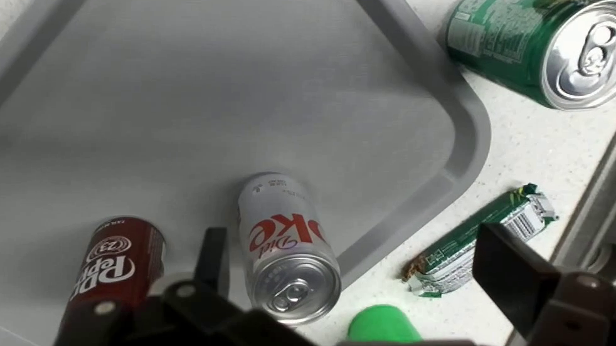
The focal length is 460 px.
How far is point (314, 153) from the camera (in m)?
0.342
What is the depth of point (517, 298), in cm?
13.5
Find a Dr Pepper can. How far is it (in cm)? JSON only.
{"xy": [117, 259], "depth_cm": 29.6}
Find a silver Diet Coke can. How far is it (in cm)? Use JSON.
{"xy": [282, 247], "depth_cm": 26.2}
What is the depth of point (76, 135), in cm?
31.3
